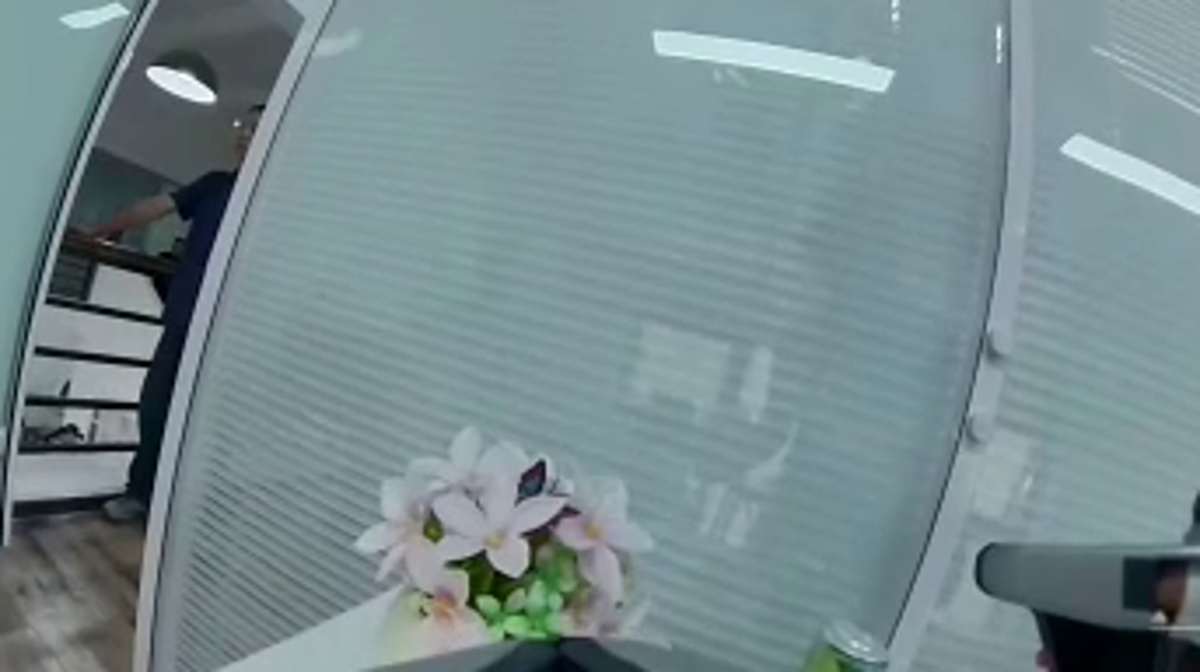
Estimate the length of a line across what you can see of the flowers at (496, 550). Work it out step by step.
Actual span: about 16.6 cm
Opposite edges: (379, 508), (642, 604)
Span in pixels = sqrt((642 - 379)^2 + (604 - 508)^2) = 280 px
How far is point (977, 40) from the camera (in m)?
0.52
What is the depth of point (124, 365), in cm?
174.3
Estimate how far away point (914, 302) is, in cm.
53.1
